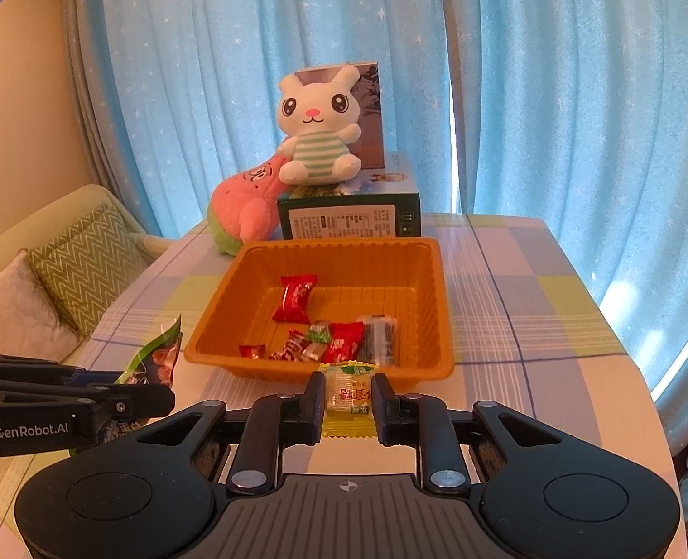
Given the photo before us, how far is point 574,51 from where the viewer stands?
429 mm

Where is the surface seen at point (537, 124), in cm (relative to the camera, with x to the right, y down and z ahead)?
(40.0, -33.1, 57.3)

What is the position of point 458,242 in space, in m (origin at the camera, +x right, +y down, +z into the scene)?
(0.200, -0.066, 0.572)

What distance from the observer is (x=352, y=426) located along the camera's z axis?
0.409ft

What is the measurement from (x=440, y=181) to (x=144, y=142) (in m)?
1.095

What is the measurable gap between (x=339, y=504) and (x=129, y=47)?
55.85 inches

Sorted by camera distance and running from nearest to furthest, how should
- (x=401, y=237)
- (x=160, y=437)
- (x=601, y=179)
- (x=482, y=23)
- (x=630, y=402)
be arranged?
(x=160, y=437), (x=630, y=402), (x=401, y=237), (x=482, y=23), (x=601, y=179)

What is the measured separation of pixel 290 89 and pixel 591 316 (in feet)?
1.798

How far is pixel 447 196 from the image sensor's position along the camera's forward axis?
0.696m

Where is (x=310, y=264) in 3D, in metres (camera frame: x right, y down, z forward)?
(-0.046, -0.021, 0.470)

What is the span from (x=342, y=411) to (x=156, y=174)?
4.419ft

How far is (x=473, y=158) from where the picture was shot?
2.084 feet

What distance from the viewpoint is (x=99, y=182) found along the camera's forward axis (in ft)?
4.122

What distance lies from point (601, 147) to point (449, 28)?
1.286 ft

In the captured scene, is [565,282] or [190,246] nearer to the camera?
[565,282]

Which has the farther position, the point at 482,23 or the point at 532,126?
the point at 532,126

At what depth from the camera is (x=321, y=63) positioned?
67.6cm

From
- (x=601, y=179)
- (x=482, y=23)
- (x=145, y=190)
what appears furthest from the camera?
(x=145, y=190)

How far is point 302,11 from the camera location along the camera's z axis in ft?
1.979

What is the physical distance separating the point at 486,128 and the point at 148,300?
74.0cm

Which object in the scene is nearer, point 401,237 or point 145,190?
point 401,237

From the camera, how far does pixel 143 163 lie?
1131 mm

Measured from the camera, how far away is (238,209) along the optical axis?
0.553 metres
